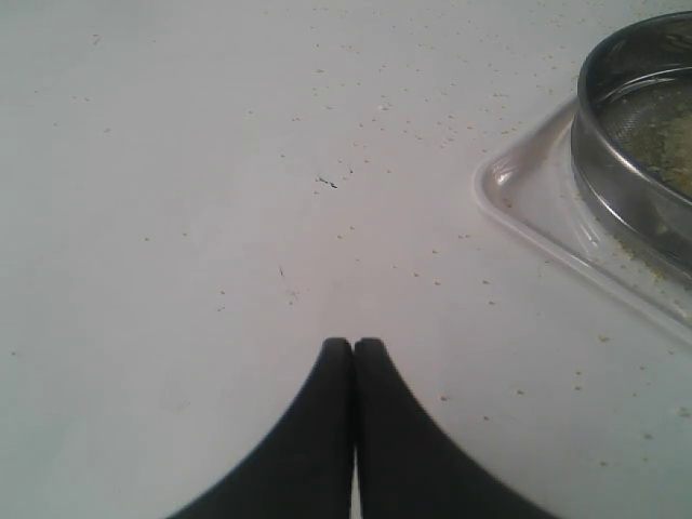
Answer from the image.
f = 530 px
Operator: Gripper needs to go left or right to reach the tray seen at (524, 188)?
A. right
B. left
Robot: A
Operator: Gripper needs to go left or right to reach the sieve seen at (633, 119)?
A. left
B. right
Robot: B
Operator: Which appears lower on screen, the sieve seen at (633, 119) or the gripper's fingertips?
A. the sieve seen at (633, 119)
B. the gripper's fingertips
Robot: B
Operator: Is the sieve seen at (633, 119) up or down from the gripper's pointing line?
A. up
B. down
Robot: A
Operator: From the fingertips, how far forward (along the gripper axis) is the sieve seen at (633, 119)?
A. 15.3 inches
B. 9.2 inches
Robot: B
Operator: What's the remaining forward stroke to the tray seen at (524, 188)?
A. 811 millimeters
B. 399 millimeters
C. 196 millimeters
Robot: C
